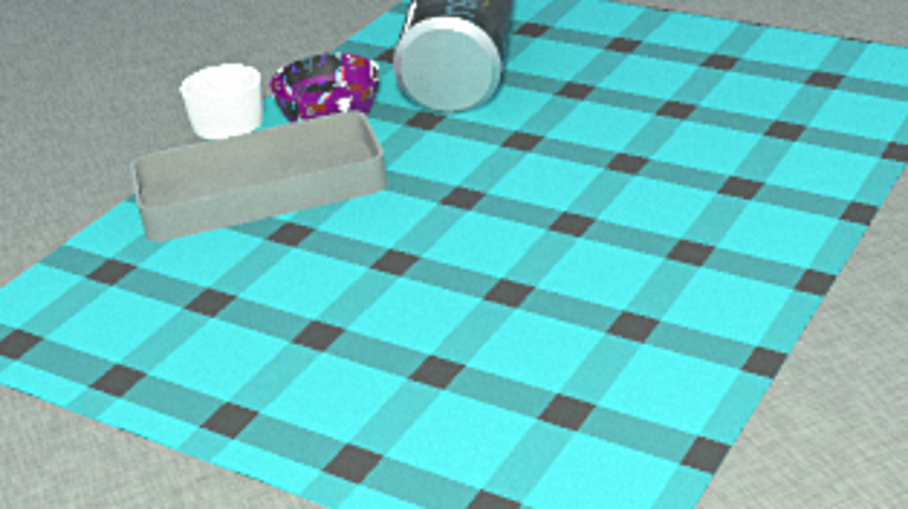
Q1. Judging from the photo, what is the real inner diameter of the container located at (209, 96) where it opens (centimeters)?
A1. About 4 cm.

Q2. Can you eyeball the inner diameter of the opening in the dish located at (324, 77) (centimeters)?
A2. About 5 cm.

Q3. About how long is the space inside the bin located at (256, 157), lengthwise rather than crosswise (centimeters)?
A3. About 11 cm.

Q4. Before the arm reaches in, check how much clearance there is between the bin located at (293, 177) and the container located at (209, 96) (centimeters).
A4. About 3 cm.

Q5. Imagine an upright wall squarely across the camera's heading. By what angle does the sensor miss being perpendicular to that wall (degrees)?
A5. About 56 degrees.

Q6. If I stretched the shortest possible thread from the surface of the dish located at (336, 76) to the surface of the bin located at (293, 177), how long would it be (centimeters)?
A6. About 1 cm.

